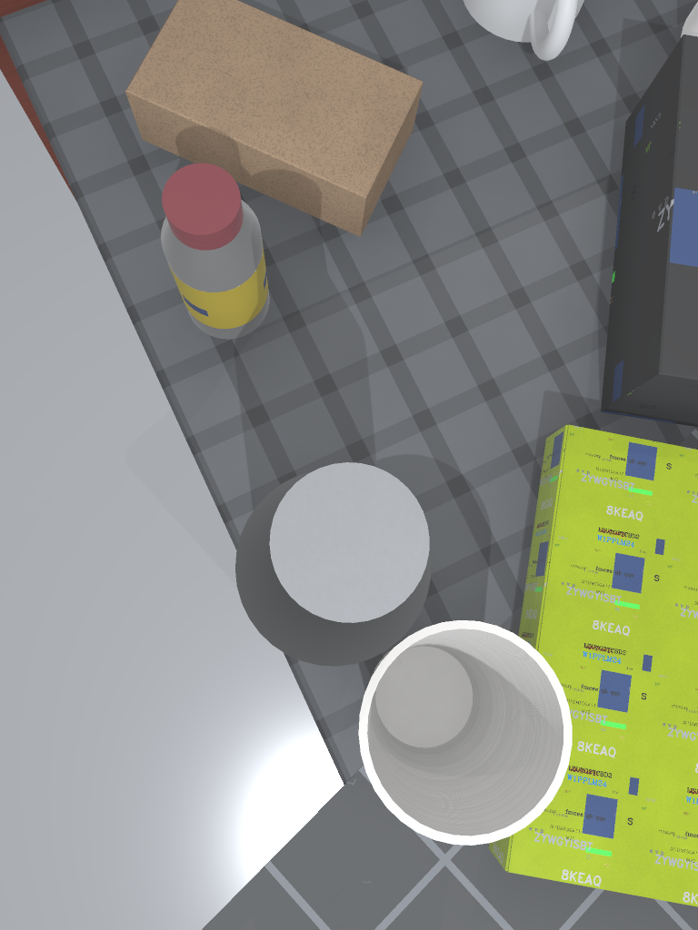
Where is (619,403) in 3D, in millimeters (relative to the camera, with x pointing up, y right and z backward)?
(30, 132, -374)

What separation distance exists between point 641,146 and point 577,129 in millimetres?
44

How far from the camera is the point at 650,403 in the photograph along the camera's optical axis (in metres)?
0.367

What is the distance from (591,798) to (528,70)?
0.375 meters

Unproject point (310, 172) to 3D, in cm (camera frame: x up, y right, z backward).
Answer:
(13.9, -1.8, -36.4)

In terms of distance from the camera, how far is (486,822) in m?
0.267

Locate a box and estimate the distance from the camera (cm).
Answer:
(275, 108), 36.9 cm

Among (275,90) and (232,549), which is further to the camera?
(232,549)

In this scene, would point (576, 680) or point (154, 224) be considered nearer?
point (576, 680)

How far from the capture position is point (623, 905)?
35.1 cm

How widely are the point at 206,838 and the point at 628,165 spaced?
3.551 feet

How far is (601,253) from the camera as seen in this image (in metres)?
0.409

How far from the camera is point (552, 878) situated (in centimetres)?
32.2

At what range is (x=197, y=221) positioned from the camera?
293 millimetres

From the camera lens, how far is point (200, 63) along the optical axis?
0.371 meters

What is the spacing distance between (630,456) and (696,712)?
0.116 m

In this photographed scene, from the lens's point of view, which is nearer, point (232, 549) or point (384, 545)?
point (384, 545)

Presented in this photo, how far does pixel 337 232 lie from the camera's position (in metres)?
0.403
